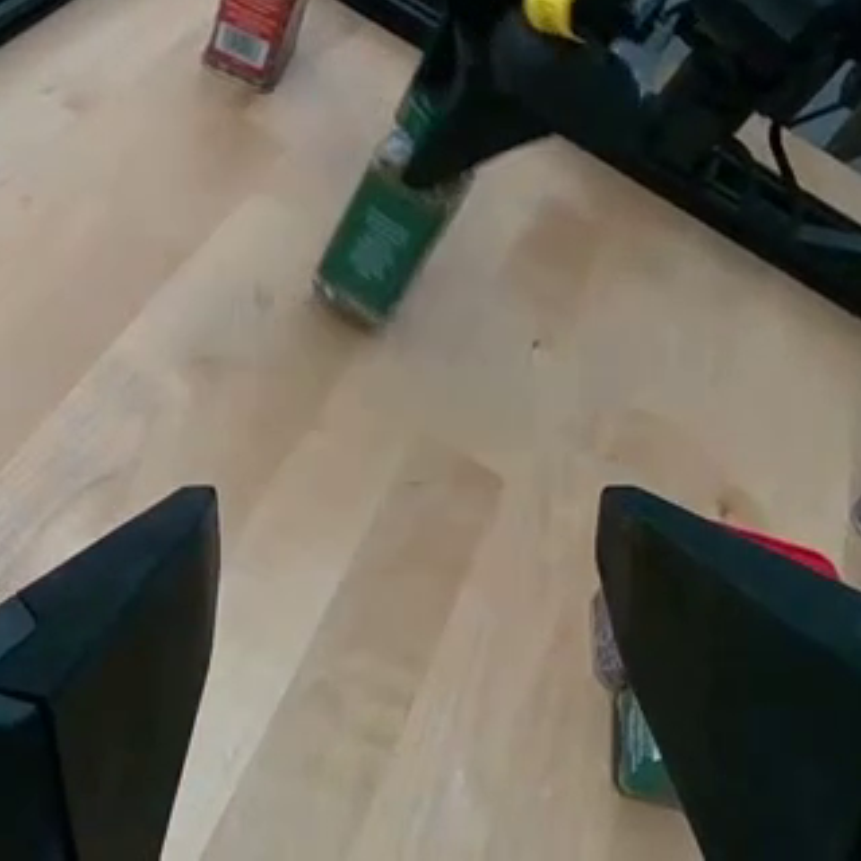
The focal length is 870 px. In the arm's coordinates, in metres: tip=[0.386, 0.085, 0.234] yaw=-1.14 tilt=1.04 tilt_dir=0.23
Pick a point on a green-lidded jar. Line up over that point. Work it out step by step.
Green-lidded jar: at (399, 216)
Spot straight below the gripper: (128, 856)
Gap right in the picture: about 0.074 m
Gap up in the picture: about 0.243 m
Picture right, in the arm's axes = (cos(yaw), sin(yaw)) = (cos(-1.14), sin(-1.14)) = (0.418, -0.909)
Picture up, in the arm's axes = (-sin(yaw), cos(yaw)) = (0.909, 0.418)
Move = gap right * picture right + gap up * picture up = 0.074 * (0.418, -0.909) + 0.243 * (0.909, 0.418) = (0.252, 0.034) m
Target = tip + move = (0.386, 0.085) + (0.252, 0.034) = (0.638, 0.119) m
Length of the move = sqrt(0.252^2 + 0.034^2) = 0.254 m
Lined up before the move (within 0.02 m)? 0.254 >= 0.02, so no
